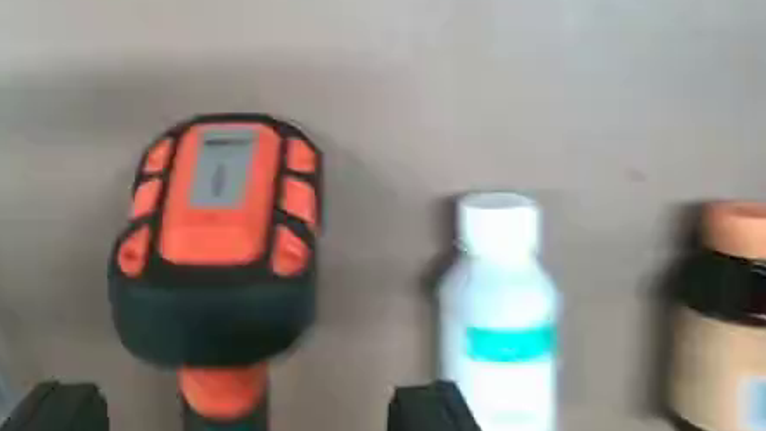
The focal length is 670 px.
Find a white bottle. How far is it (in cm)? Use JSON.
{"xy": [500, 302], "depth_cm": 25.6}
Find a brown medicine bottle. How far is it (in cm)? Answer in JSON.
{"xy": [742, 341], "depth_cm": 25.6}
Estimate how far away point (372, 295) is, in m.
0.297
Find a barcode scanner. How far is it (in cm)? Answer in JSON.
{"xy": [215, 251], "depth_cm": 19.9}
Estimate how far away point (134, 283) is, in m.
0.195
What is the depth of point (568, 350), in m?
0.300
